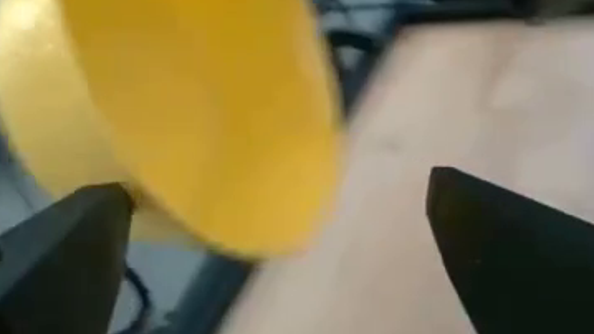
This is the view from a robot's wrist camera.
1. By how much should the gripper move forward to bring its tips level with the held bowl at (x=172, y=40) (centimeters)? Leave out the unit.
8.3
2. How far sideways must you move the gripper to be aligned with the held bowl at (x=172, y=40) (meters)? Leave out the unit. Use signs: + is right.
-0.028
